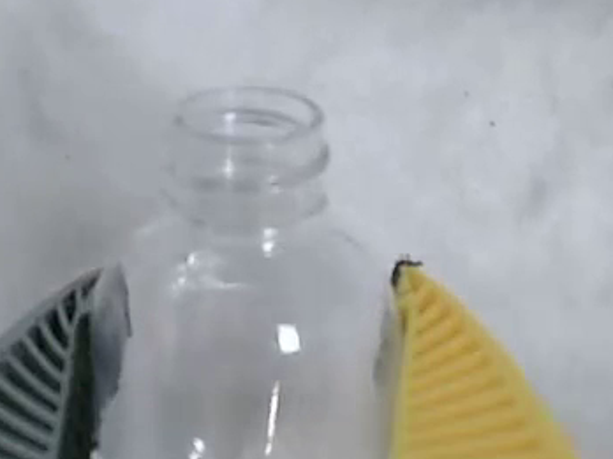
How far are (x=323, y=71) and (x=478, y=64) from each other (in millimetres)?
28

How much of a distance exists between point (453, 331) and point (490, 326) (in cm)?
3.4

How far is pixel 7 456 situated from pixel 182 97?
7.6 centimetres

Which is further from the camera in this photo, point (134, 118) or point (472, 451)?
point (134, 118)

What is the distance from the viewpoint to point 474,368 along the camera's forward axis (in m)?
0.118

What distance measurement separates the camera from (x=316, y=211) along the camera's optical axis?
0.152m

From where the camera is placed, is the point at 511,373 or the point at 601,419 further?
the point at 601,419

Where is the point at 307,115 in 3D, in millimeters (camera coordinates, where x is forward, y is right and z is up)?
(150, 0, 22)

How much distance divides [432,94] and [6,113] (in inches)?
3.25

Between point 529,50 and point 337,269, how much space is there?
0.176 feet

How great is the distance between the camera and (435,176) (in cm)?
15.3

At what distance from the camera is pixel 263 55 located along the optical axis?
0.148m

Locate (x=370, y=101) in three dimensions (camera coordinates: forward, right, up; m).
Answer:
(0.151, 0.012, 0.024)

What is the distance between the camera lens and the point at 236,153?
0.475 ft

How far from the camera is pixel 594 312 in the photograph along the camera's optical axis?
0.516 feet

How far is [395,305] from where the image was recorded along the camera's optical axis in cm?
13.3

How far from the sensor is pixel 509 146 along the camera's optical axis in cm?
15.3

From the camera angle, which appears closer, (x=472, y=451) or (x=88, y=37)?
(x=472, y=451)

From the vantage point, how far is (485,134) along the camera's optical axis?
0.152 metres

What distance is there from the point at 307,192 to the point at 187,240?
0.024 meters

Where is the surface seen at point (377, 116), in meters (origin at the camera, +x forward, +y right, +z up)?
(0.151, 0.013, 0.021)
